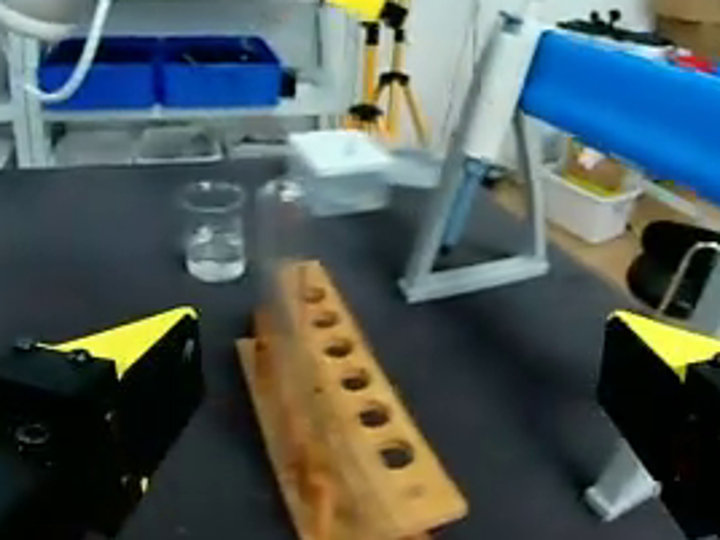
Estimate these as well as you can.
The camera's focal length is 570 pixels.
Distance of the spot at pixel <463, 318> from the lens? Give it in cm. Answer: 52.7 cm
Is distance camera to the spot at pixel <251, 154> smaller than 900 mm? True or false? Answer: False
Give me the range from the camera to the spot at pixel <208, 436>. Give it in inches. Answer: 15.2 in
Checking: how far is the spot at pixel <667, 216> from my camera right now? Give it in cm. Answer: 248.4 cm
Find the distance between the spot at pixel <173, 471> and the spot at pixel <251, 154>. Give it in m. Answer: 1.894 m
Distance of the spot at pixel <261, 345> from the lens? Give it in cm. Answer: 40.3 cm
